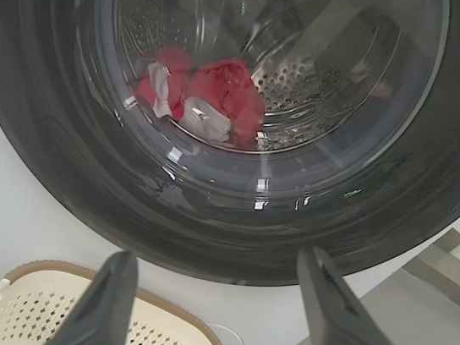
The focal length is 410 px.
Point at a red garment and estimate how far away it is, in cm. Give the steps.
Position in the image: (221, 83)
Opposite edges: (203, 66), (260, 125)
Size in pixels = √((260 − 203)² + (125 − 66)²) = 82 px
Actual size ≈ 9.8 cm
Distance from the camera = focal length × actual size / size in pixels = 410 × 9.8 / 82 = 49.0 cm
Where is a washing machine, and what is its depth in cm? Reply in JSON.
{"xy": [402, 32], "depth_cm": 37.1}
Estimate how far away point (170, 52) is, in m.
0.467
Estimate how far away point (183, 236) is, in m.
0.444
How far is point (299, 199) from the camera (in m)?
0.447
